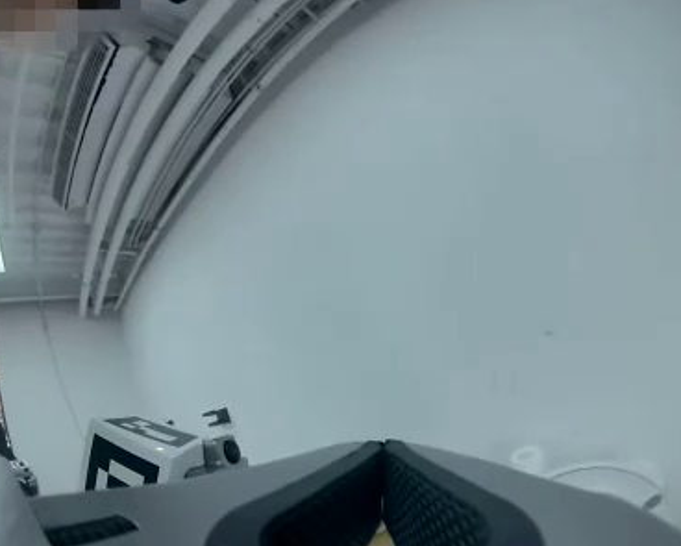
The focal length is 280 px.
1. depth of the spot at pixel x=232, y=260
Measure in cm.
145.9 cm
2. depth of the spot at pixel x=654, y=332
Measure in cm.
43.2 cm
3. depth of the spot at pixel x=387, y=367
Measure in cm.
89.6 cm
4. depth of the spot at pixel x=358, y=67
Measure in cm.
104.8 cm
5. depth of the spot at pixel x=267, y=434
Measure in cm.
128.5 cm
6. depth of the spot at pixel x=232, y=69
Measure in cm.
124.6 cm
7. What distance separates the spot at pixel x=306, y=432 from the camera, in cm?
111.9 cm
